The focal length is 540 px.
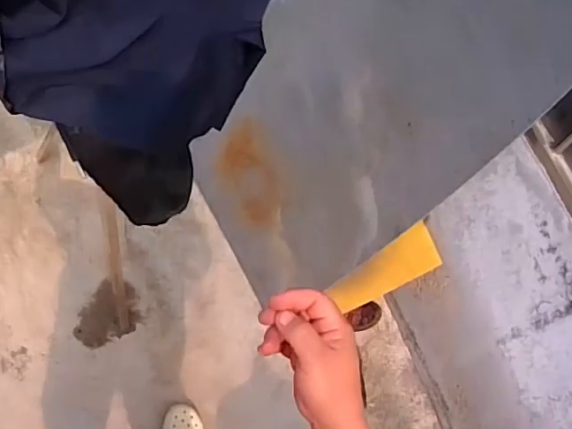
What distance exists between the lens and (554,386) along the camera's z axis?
1.097m

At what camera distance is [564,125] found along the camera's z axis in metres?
1.024

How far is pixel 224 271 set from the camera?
153.6cm

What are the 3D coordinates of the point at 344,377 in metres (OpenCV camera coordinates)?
(0.053, 0.129, 0.428)

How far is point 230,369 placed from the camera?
145.0cm

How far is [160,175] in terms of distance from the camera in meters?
0.626

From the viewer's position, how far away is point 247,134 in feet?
4.754

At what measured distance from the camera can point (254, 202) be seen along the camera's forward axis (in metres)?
1.479

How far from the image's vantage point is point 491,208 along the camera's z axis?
115.5 centimetres

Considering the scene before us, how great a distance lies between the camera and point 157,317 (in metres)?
1.390
